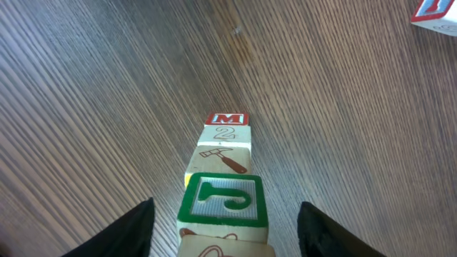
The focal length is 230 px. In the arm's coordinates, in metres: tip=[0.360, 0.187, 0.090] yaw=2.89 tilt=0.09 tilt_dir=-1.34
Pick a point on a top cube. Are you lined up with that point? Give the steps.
Top cube: pixel (218, 118)
Spot straight below the gripper: (232, 128)
Offset right in the image ≈ -0.010 m
Offset up in the image ≈ 0.012 m
Image right, in the arm's axes = (cos(yaw), sin(yaw)) = (cos(2.89), sin(2.89)) = (-0.969, 0.249)
Image up, in the arm's axes = (-sin(yaw), cos(yaw)) = (-0.249, -0.969)
Move = offset right · image right + offset up · image up = -0.010 · (-0.969, 0.249) + 0.012 · (-0.249, -0.969) = (0.007, -0.014) m
Goal = tip + move = (0.360, 0.187) + (0.007, -0.014) = (0.367, 0.173) m
Length of the move = √(0.007² + (-0.014)²) = 0.016 m
Lined up (within 0.02 m)? 0.016 < 0.02, so yes
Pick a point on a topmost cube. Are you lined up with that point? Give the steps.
Topmost cube: pixel (435, 15)
Spot straight below the gripper: (232, 128)
Offset right in the image ≈ 0.117 m
Offset up in the image ≈ 0.082 m
Image right, in the arm's axes = (cos(yaw), sin(yaw)) = (cos(2.89), sin(2.89)) = (-0.969, 0.249)
Image up, in the arm's axes = (-sin(yaw), cos(yaw)) = (-0.249, -0.969)
Move = offset right · image right + offset up · image up = 0.117 · (-0.969, 0.249) + 0.082 · (-0.249, -0.969) = (-0.134, -0.050) m
Goal = tip + move = (0.360, 0.187) + (-0.134, -0.050) = (0.226, 0.137) m
Length of the move = √((-0.134)² + (-0.050)²) = 0.143 m
Lined up (within 0.02 m)? 0.143 ≥ 0.02, so no
